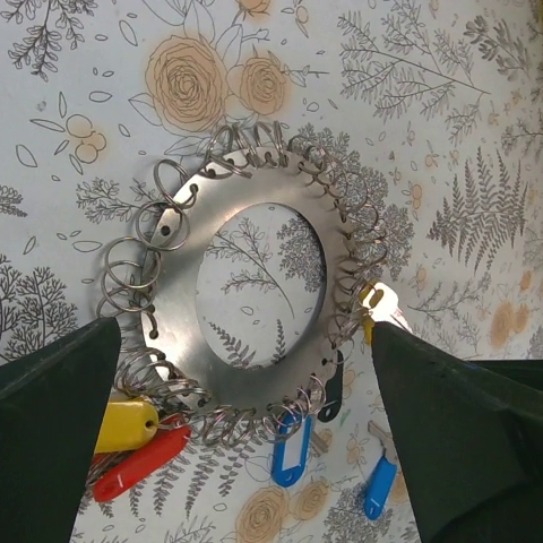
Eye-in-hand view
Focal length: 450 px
To correct an aim that landed on the blue tag at x=291, y=453 when the yellow-tagged key at x=129, y=423 was the target, which way in the image should it move, left or right? Left.
Someone told to hand over the left one of the yellow-tagged key at x=129, y=423 and the blue tag at x=291, y=453, as seen in this photo, gives the yellow-tagged key at x=129, y=423. Was that wrong? No.
